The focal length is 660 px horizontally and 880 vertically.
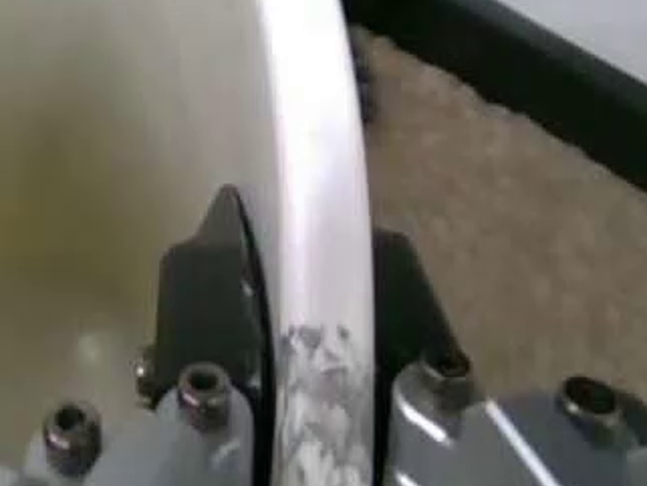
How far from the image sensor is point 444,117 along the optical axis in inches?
15.38

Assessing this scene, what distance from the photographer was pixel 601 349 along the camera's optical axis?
37.1 centimetres

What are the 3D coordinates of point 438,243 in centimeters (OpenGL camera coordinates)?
(6.0, 0.0, -37.4)

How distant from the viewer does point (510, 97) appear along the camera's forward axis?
39.0 cm

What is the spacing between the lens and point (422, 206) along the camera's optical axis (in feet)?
1.239

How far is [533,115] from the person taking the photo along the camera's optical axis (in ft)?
1.281

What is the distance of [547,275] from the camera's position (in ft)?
1.238

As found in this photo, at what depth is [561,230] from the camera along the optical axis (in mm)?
384

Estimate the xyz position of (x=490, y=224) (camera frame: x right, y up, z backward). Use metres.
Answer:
(0.088, 0.008, -0.380)

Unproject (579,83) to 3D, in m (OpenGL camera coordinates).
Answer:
(0.130, 0.062, -0.367)

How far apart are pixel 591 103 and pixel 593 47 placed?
29 mm

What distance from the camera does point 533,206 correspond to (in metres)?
0.385

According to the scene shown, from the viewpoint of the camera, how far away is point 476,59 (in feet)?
1.251
